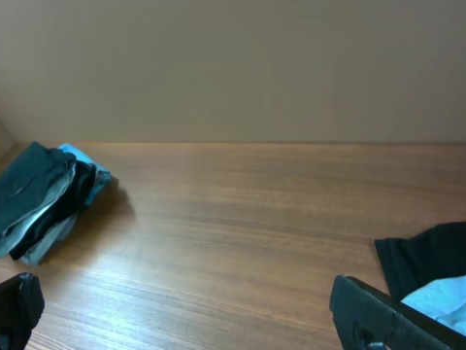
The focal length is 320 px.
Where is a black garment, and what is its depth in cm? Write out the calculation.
Position in the image: (441, 254)
Edges: (435, 226), (448, 277)
Size in the image = √((448 − 435)² + (277 − 226)²) = 53 px
Physical size ≈ 7.6 cm
Distance from the camera = focal length × physical size ÷ size in the image = 320 × 7.6 ÷ 53 = 45.9 cm
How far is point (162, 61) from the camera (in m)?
0.637
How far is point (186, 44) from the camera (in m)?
0.590
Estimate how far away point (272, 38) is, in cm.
53.3
